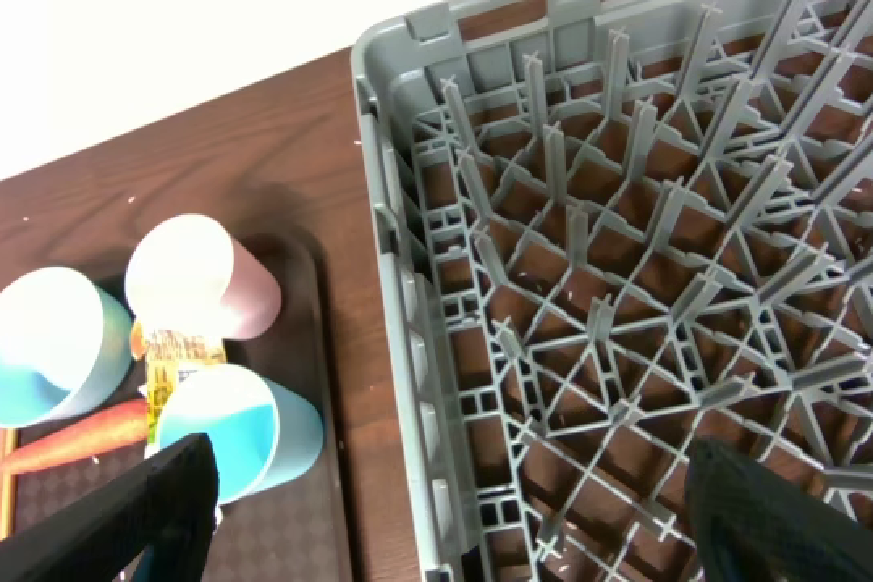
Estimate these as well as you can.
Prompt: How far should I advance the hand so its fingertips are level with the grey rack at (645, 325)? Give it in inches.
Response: Roughly 9 inches.

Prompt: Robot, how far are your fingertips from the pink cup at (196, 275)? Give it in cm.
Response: Roughly 33 centimetres.

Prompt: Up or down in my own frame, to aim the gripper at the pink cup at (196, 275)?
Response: Down.

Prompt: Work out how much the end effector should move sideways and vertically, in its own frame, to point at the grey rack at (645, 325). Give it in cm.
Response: 12 centimetres to the right; 9 centimetres down.

